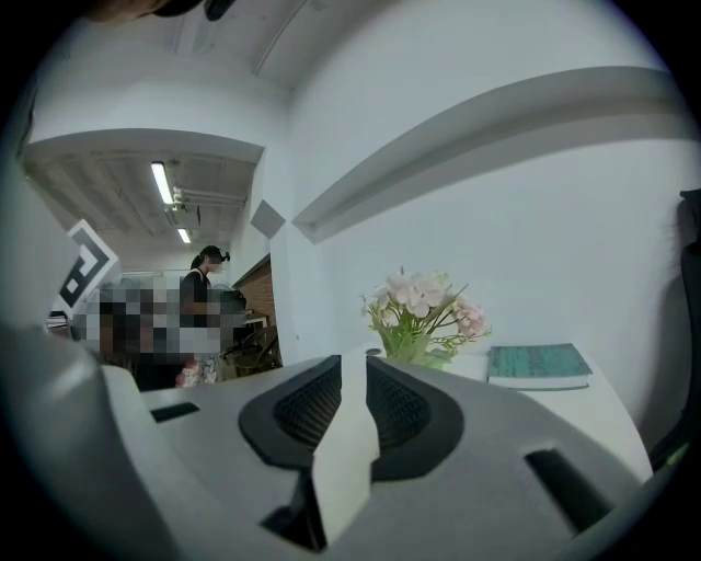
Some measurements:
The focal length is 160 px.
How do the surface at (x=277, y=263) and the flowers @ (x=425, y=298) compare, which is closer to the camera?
the flowers @ (x=425, y=298)
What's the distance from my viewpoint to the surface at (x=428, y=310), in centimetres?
around 17.6 cm
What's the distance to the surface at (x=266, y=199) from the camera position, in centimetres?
around 90.5 cm
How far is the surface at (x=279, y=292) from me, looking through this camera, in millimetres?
around 1103 mm
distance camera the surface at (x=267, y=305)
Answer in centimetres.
around 204.7 cm
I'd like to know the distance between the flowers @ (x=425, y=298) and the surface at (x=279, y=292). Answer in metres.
around 1.104 m
